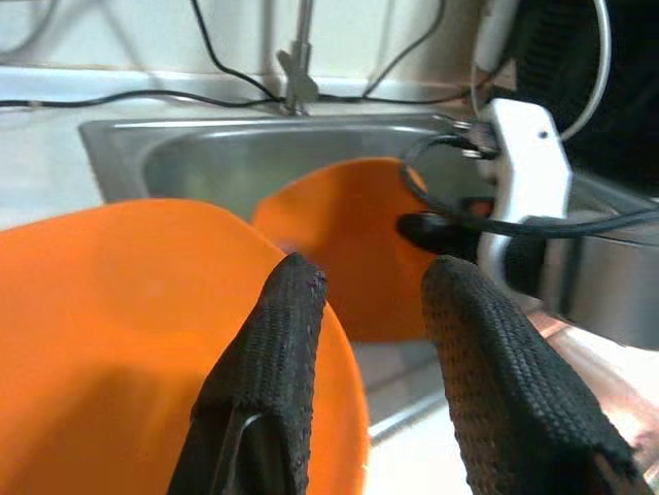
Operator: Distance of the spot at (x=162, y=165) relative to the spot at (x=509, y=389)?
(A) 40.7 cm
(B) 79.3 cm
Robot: (A) 40.7 cm
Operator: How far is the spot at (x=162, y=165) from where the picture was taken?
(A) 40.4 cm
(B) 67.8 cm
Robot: (A) 40.4 cm
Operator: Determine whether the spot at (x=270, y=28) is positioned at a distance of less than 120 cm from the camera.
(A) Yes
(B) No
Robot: (A) Yes
